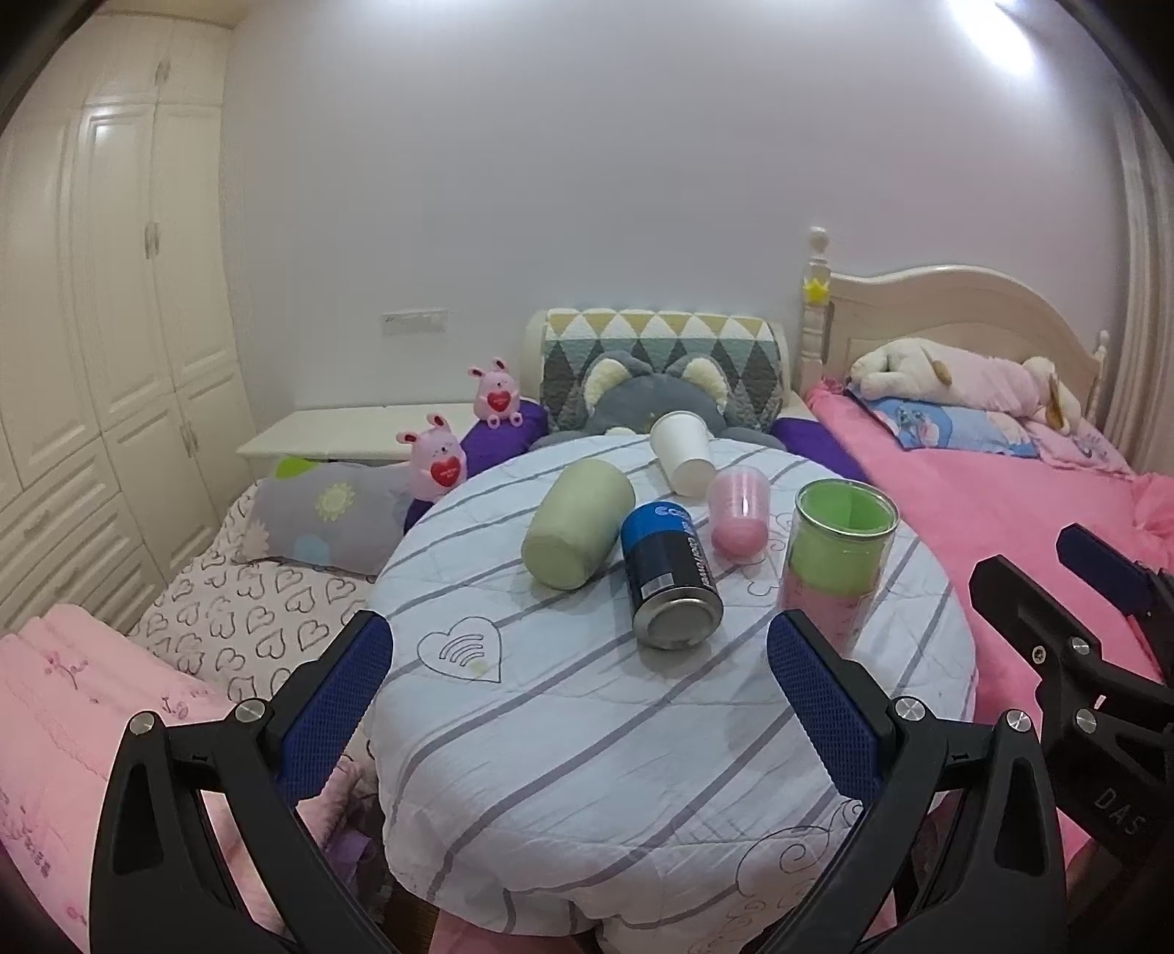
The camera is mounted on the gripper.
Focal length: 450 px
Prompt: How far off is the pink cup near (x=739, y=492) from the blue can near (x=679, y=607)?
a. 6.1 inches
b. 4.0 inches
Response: a

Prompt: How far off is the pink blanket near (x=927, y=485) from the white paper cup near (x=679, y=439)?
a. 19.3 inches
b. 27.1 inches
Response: b

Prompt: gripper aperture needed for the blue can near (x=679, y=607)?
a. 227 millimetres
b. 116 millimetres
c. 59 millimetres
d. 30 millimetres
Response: c

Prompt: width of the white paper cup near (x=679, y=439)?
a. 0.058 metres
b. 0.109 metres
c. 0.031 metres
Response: a

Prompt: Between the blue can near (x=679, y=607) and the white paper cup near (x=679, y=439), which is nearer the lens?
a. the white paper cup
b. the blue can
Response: b

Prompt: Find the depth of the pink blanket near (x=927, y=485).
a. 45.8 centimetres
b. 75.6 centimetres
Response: b

